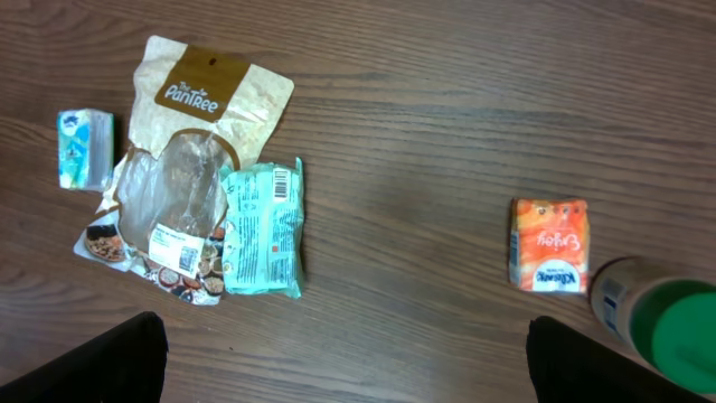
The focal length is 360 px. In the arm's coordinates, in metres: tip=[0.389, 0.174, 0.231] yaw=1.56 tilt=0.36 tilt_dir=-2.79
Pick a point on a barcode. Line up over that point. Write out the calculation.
Barcode: at (280, 172)
Going straight down, the gripper lands at: (390, 213)
Offset right in the picture ≈ -0.097 m
Offset up in the picture ≈ 0.036 m
Picture right, in the arm's axes = (cos(yaw), sin(yaw)) = (cos(1.56), sin(1.56)) = (0.011, 1.000)
Picture up, in the arm's axes = (-sin(yaw), cos(yaw)) = (-1.000, 0.011)
Move = offset right · picture right + offset up · picture up = -0.097 · (0.011, 1.000) + 0.036 · (-1.000, 0.011) = (-0.037, -0.097) m
New position = tip + move = (0.389, 0.174) + (-0.037, -0.097) = (0.352, 0.077) m
Distance to move = √((-0.037)² + (-0.097)²) = 0.104 m
Already lined up (within 0.02 m)? 0.104 ≥ 0.02, so no
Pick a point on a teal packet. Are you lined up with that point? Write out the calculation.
Teal packet: at (262, 188)
Going straight down, the gripper lands at: (390, 213)
Offset right in the picture ≈ -0.112 m
Offset up in the picture ≈ 0.022 m
Picture right, in the arm's axes = (cos(yaw), sin(yaw)) = (cos(1.56), sin(1.56)) = (0.011, 1.000)
Picture up, in the arm's axes = (-sin(yaw), cos(yaw)) = (-1.000, 0.011)
Move = offset right · picture right + offset up · picture up = -0.112 · (0.011, 1.000) + 0.022 · (-1.000, 0.011) = (-0.023, -0.112) m
New position = tip + move = (0.389, 0.174) + (-0.023, -0.112) = (0.366, 0.062) m
Distance to move = √((-0.023)² + (-0.112)²) = 0.114 m
Lined up (within 0.02 m)? 0.114 ≥ 0.02, so no
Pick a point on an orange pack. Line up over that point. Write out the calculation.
Orange pack: at (550, 224)
Going straight down, the gripper lands at: (390, 213)
Offset right in the picture ≈ 0.126 m
Offset up in the picture ≈ -0.001 m
Picture right, in the arm's axes = (cos(yaw), sin(yaw)) = (cos(1.56), sin(1.56)) = (0.011, 1.000)
Picture up, in the arm's axes = (-sin(yaw), cos(yaw)) = (-1.000, 0.011)
Move = offset right · picture right + offset up · picture up = 0.126 · (0.011, 1.000) + (-0.001) · (-1.000, 0.011) = (0.002, 0.126) m
New position = tip + move = (0.389, 0.174) + (0.002, 0.126) = (0.391, 0.300) m
Distance to move = √(0.002² + 0.126²) = 0.126 m
Already lined up (within 0.02 m)? 0.126 ≥ 0.02, so no
